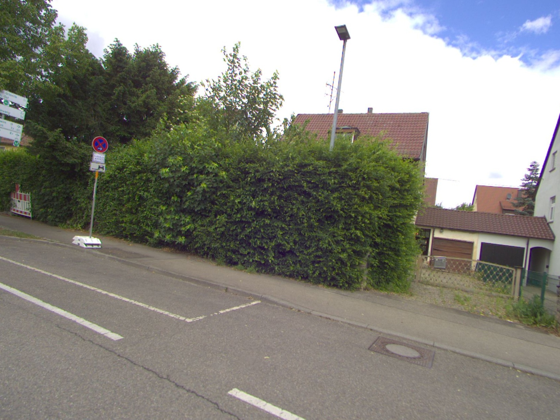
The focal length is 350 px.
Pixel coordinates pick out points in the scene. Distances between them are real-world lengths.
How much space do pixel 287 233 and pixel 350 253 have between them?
5.36 feet

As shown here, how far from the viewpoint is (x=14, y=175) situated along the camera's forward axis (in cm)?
1468

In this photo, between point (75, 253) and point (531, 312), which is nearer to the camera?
point (531, 312)

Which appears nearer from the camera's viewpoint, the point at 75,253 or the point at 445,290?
the point at 75,253

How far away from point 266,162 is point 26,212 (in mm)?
11773

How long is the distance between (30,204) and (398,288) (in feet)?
47.0

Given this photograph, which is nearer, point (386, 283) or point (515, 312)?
point (515, 312)

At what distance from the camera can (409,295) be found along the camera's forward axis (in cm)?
870

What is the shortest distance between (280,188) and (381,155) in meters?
2.71

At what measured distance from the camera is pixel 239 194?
9004 millimetres

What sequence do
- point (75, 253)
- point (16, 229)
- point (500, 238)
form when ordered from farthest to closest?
point (500, 238)
point (16, 229)
point (75, 253)

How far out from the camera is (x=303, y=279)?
8.67 meters

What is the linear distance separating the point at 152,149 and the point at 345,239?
776cm

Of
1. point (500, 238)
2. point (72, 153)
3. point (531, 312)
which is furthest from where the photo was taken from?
point (500, 238)

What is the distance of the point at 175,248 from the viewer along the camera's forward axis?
429 inches

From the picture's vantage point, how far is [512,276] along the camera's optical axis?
12787mm

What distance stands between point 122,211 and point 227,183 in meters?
4.80

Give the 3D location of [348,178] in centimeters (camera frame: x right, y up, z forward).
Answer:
(158, 70, 798)

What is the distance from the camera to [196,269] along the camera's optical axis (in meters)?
8.24

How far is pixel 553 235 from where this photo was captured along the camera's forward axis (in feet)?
70.3

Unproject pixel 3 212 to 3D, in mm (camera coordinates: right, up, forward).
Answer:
(-12271, -106, 15218)

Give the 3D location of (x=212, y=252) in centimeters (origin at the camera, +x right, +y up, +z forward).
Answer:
(-192, -118, 984)

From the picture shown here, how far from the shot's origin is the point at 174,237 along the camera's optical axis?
33.7ft
